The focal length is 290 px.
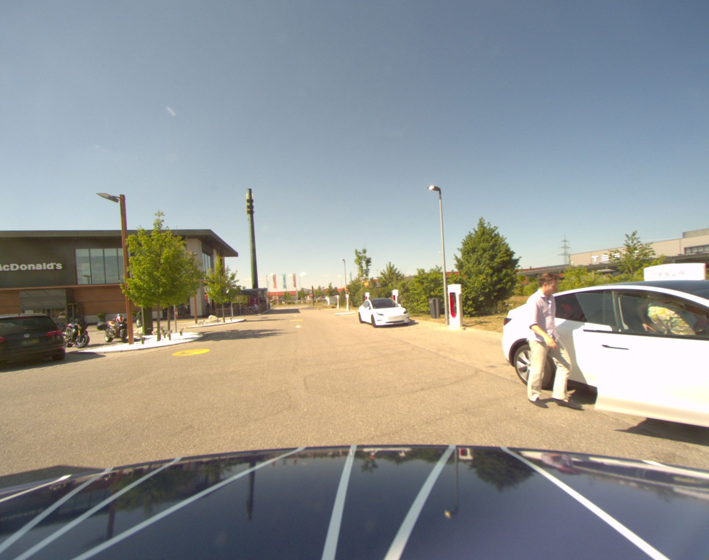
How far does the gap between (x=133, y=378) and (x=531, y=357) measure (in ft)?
26.6

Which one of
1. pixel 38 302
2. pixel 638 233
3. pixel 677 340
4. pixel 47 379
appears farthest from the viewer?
pixel 38 302

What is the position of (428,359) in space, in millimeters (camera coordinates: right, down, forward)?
(1975, 2120, 7597)

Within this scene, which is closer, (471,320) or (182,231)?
(471,320)

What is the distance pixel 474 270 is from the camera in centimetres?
1570

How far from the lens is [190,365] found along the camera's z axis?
306 inches

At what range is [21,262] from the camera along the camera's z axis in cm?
2861

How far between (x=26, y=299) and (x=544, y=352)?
135 feet

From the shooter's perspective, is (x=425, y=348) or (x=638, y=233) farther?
(x=638, y=233)

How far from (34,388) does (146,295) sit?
204 inches

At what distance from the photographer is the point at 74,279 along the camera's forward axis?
2947 cm

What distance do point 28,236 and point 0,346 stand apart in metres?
29.2

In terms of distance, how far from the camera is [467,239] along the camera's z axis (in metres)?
18.8

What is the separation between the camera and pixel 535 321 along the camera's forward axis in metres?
3.83

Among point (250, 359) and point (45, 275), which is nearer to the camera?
point (250, 359)

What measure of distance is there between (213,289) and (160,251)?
9.98m

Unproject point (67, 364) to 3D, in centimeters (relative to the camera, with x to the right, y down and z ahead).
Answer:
(-892, 266, 894)

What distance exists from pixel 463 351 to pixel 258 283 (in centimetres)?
4413

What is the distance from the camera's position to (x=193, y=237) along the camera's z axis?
3125 cm

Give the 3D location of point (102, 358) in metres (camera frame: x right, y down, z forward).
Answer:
(-8.61, 2.70, 9.86)

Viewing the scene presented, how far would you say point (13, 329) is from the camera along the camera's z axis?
8.10 m

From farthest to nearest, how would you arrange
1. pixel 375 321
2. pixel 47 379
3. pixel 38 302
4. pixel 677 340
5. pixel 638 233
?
pixel 38 302
pixel 638 233
pixel 375 321
pixel 47 379
pixel 677 340

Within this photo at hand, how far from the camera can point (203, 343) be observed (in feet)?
39.4
